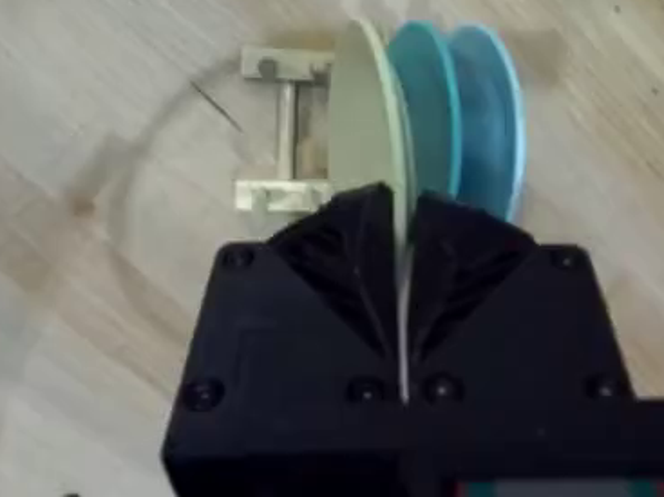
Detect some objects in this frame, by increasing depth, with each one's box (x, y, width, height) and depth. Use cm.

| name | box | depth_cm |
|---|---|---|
| blue plate | [449, 25, 77, 195] | 25.4 |
| blue plate | [387, 22, 76, 175] | 26.9 |

